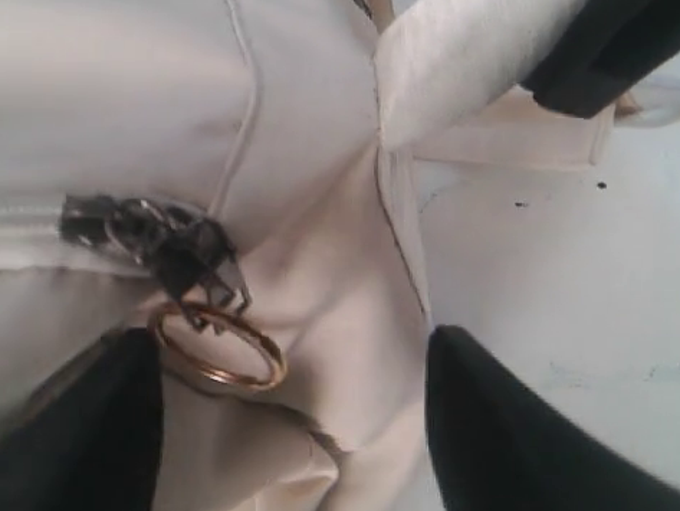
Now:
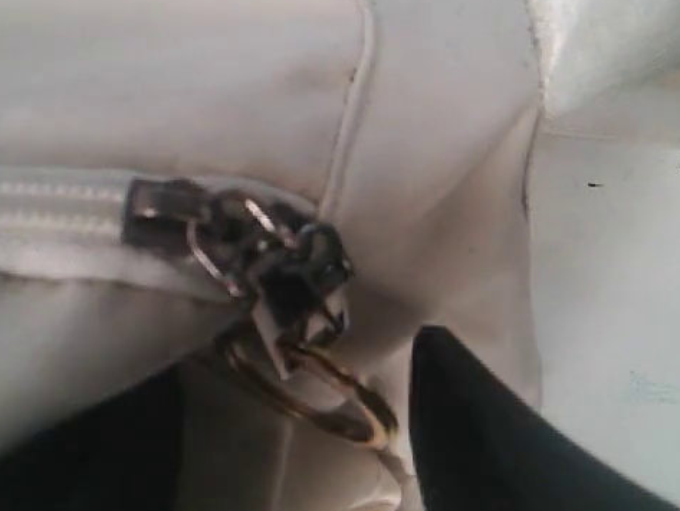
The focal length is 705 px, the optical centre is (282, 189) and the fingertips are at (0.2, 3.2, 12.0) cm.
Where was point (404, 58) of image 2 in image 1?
[278, 113]
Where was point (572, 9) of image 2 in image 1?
[402, 76]
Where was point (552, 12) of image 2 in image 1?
[390, 78]
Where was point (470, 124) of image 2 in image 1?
[324, 157]
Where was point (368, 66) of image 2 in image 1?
[250, 120]
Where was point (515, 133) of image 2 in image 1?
[362, 163]
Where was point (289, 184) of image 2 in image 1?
[185, 198]
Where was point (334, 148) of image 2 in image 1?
[221, 174]
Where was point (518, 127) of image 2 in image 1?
[364, 159]
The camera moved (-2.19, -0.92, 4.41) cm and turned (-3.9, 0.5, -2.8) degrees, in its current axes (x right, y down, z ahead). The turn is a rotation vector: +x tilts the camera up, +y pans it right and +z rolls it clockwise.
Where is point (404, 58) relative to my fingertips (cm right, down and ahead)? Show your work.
Same point in image 1: (278, 113)
Lens distortion: small
Without the rotation = (278, 113) rotated by (3.9, -0.5, 2.8) degrees = (277, 64)
Disparity in x = 277 - 404 = -127 px
Pixels from centre = 277 - 282 = -5 px
Depth = (focal length · move right - pixels from centre · move ahead) / disparity = (705 · (-2.19) - (-5) · 4.41) / (-127) = (-1543.95 - (-22.05)) / (-127) = -1521.9 / (-127) = 12.0 cm
Right of the camera = (x - centre x) · depth / focal length = (404 - 282) · 12.0 / 705 = 2.1 cm
Down from the camera = (y - centre y) · depth / focal length = (58 - 189) · 12.0 / 705 = -2.2 cm
From the fingertips = (right, down, depth) - fingertips = (2.1, -2.2, 12.0) - (0.2, 3.2, 12.0) = (1.9, -5.4, 0.0) cm
Between the fingers? no
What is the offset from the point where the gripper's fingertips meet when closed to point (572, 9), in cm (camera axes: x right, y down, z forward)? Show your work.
Same point in image 1: (402, 76)
Lens distortion: small
Without the rotation = (402, 76) rotated by (3.9, -0.5, 2.8) degrees = (404, 32)
Disparity in x = 404 - 572 = -168 px
Pixels from centre = 404 - 282 = 122 px
Depth = (focal length · move right - pixels from centre · move ahead) / disparity = (705 · (-2.19) - 122 · 4.41) / (-168) = (-1543.95 - 538.02) / (-168) = -2081.97 / (-168) = 12.4 cm
Right of the camera = (x - centre x) · depth / focal length = (572 - 282) · 12.4 / 705 = 5.1 cm
Down from the camera = (y - centre y) · depth / focal length = (9 - 189) · 12.4 / 705 = -3.2 cm
From the fingertips = (right, down, depth) - fingertips = (5.1, -3.2, 12.4) - (0.2, 3.2, 12.0) = (4.9, -6.4, 0.4) cm
Between the fingers? no
